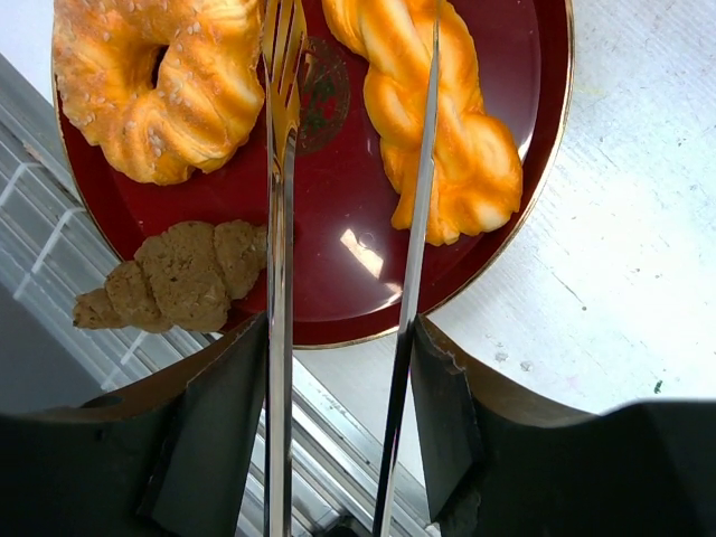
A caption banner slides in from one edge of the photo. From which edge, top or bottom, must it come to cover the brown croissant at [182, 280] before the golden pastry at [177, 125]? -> bottom
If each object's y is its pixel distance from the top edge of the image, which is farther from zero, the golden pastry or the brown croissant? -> the brown croissant
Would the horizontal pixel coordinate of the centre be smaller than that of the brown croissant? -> no
